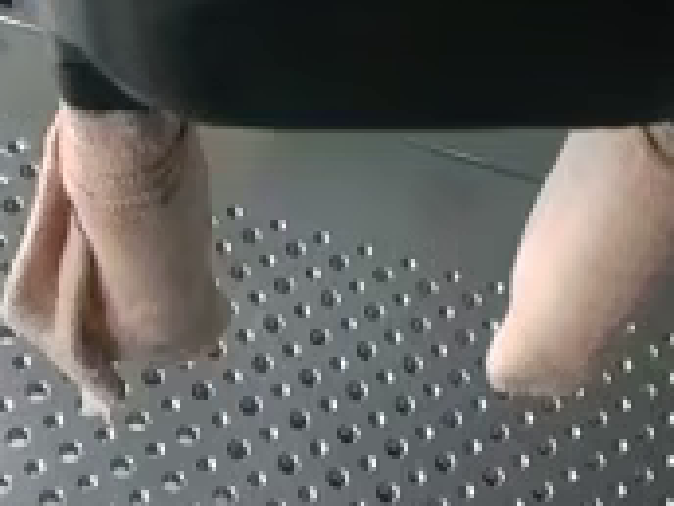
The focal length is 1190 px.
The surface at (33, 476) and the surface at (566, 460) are 0.208 m apart.
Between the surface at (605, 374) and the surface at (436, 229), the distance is 0.097 m.
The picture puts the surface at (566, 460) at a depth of 0.481 m.
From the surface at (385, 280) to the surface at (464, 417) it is 0.071 m.
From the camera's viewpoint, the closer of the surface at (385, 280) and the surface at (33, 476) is the surface at (33, 476).
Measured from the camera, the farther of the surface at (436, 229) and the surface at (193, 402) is the surface at (436, 229).
